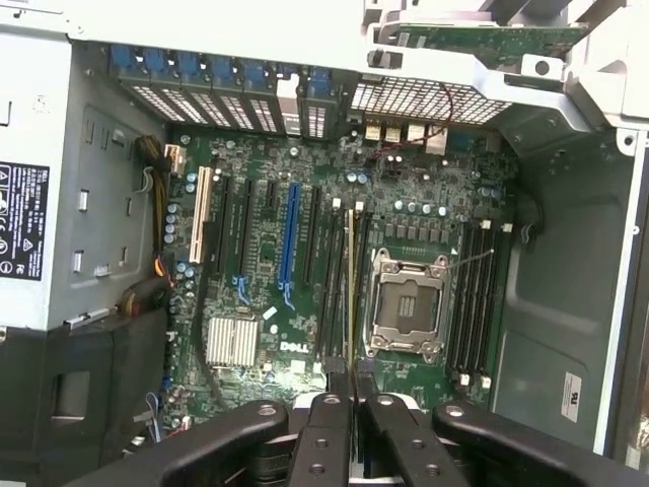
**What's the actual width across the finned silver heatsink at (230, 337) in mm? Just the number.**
44

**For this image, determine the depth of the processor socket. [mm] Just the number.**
371

